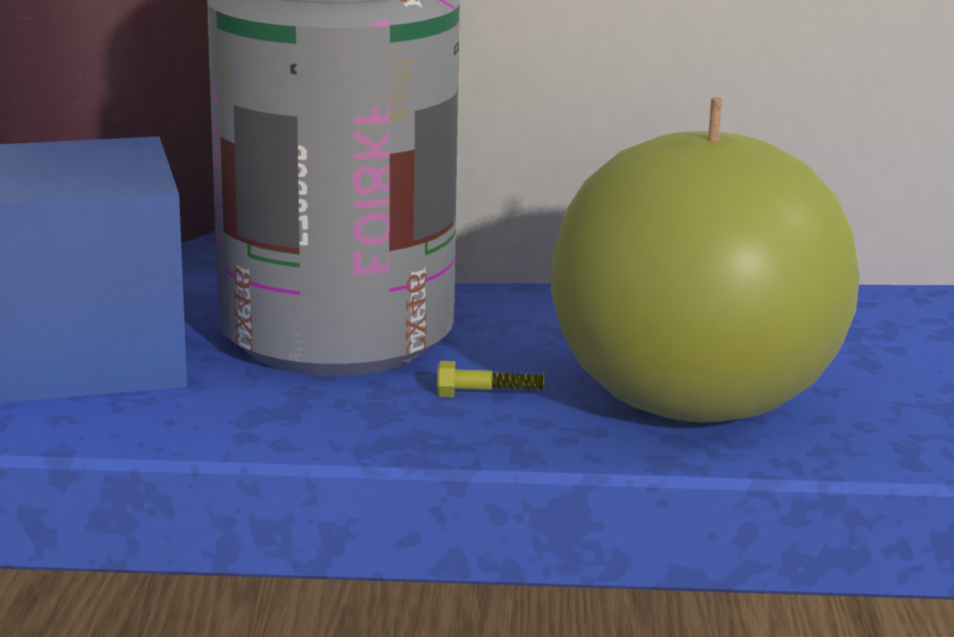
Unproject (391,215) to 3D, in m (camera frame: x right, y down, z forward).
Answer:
(-0.021, -0.025, 0.437)

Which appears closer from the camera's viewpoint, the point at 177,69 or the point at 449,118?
the point at 449,118

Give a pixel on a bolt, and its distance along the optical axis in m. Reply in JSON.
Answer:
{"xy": [482, 380], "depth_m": 0.442}

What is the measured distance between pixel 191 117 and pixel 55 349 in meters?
0.125

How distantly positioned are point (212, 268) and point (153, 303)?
0.299 feet

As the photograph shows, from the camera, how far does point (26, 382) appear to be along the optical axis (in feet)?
1.427

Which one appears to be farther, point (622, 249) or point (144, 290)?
point (144, 290)

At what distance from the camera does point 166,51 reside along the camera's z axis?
1.717 ft

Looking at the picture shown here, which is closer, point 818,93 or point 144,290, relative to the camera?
point 144,290

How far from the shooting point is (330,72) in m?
0.419

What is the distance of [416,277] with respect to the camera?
0.448 m

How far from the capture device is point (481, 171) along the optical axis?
50.8cm

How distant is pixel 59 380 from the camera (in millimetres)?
437

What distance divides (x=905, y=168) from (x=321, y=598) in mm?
1519

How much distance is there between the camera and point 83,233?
42.5 centimetres

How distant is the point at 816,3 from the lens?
49.4cm

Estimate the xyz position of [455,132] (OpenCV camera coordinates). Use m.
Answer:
(-0.005, -0.048, 0.452)
